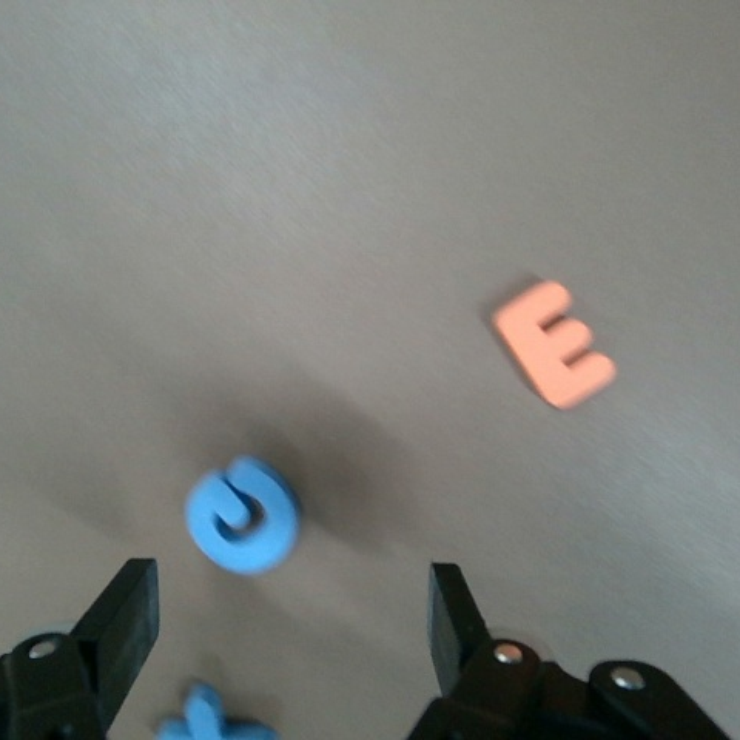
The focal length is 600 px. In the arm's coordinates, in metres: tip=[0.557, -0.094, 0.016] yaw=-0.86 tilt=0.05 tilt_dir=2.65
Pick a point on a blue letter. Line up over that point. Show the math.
Blue letter: pixel (241, 515)
Where the gripper would land: (299, 570)
Offset right in the picture ≈ -0.016 m
Offset up in the picture ≈ 0.020 m
Picture right, in the arm's axes = (cos(yaw), sin(yaw)) = (cos(-0.86), sin(-0.86)) = (0.652, -0.758)
Picture up, in the arm's axes = (-sin(yaw), cos(yaw)) = (0.758, 0.652)
Move = offset right * picture right + offset up * picture up = -0.016 * (0.652, -0.758) + 0.020 * (0.758, 0.652) = (0.005, 0.025) m
Goal = tip + move = (0.557, -0.094) + (0.005, 0.025) = (0.562, -0.069) m
Length of the move = sqrt(0.005^2 + 0.025^2) = 0.025 m
Lined up before the move (within 0.02 m)? 0.025 >= 0.02, so no
